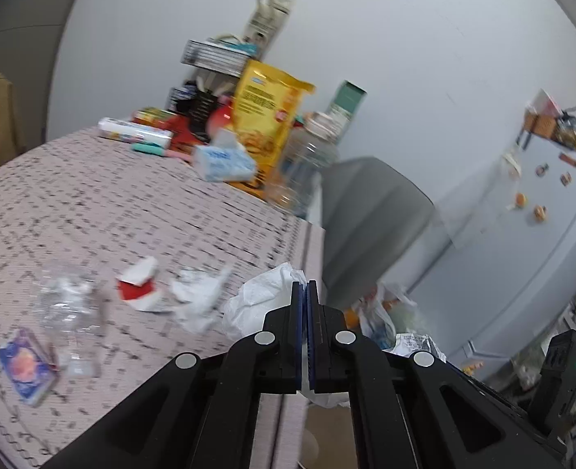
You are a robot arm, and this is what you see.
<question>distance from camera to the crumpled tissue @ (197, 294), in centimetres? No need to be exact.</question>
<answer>~25 cm</answer>
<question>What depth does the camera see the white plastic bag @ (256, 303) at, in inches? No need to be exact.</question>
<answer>~6 in</answer>
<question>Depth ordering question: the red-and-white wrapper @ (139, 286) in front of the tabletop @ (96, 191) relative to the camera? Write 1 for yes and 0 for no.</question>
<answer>1</answer>
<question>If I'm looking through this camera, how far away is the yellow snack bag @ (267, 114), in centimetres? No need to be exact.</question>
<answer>~64 cm</answer>
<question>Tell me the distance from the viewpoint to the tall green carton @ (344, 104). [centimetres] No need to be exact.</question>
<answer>~79 cm</answer>
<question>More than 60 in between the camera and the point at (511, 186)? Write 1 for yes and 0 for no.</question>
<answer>0</answer>
